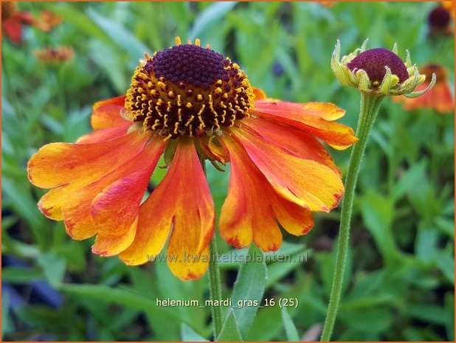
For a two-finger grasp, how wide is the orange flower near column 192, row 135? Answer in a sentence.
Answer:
To grasp the orange flower near column 192, row 135, the gripper must open about 0.054 m.
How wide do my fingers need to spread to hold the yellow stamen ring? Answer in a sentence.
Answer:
Side to side, the width of the yellow stamen ring is about 0.021 m.
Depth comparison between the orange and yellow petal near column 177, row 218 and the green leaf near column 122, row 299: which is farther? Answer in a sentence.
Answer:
Depth comparison of the orange and yellow petal near column 177, row 218 and the green leaf near column 122, row 299: the farther is the green leaf.
